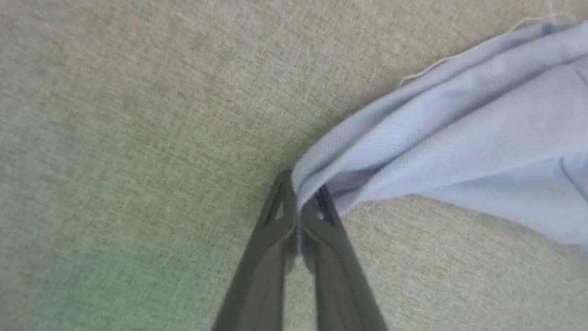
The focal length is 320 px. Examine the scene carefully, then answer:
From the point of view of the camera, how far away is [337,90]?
10.3 centimetres

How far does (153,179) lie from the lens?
0.09 metres

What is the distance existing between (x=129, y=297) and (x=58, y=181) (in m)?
0.04

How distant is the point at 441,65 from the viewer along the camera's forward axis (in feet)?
0.36

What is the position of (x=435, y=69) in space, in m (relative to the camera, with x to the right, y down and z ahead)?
(0.049, -0.034, 0.108)

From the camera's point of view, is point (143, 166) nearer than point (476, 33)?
Yes

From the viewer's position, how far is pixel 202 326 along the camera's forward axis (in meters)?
0.10

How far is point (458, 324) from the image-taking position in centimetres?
13.0

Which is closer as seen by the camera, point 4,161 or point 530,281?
point 4,161

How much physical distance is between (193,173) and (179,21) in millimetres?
44

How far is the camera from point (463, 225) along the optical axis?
12.5 cm

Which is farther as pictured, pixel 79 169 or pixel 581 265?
pixel 581 265

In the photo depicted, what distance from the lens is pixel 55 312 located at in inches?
3.51

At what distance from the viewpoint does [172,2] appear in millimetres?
87

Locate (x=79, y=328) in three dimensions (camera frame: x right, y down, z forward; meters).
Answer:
(-0.065, 0.049, 0.092)

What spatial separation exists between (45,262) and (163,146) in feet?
0.15

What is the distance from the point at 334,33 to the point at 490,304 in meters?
0.13

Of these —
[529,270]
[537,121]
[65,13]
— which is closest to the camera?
[65,13]

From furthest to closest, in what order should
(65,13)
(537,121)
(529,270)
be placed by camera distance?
(529,270) → (537,121) → (65,13)

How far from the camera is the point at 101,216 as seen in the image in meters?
0.09

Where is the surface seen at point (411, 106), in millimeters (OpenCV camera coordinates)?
(38, -19, 100)

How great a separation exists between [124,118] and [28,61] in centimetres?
2.8

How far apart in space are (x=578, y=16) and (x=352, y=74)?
114 mm
